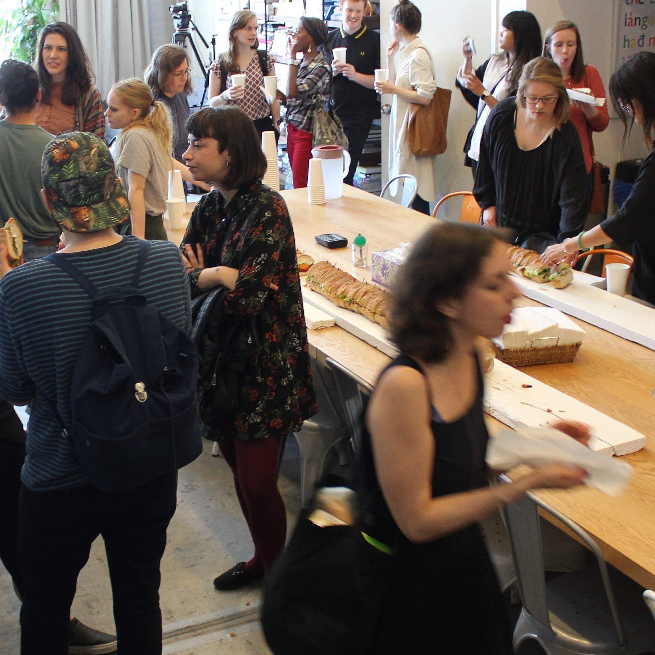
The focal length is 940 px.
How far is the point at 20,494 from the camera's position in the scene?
79.1 inches

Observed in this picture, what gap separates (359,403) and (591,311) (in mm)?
881

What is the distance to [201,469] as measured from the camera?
3.90 metres

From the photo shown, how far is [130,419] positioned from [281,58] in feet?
21.3

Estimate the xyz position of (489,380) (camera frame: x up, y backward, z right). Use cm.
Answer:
(-15, -270, 46)

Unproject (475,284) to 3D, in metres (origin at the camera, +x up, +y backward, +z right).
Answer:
(0.07, -1.54, 0.24)

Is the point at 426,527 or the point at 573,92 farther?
the point at 573,92

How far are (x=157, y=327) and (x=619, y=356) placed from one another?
1629 millimetres

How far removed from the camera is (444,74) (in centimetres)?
678

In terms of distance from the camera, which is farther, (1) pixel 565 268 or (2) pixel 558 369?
(1) pixel 565 268

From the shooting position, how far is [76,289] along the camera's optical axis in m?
1.84

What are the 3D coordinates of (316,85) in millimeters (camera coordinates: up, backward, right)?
(1646, -6430, -76)

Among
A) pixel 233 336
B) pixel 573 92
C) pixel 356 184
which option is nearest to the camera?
pixel 233 336

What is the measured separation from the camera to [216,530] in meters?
3.39

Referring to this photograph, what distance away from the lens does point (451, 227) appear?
63.0 inches

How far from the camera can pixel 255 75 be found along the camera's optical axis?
629 centimetres

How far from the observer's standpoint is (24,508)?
2.00 metres

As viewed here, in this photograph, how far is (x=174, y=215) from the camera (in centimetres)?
452

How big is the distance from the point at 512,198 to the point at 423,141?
2.50m

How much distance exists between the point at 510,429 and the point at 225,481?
5.73 feet

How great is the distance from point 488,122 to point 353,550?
2.90 metres

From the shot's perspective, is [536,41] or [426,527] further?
[536,41]

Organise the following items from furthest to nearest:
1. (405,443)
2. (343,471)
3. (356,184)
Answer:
(356,184) → (343,471) → (405,443)
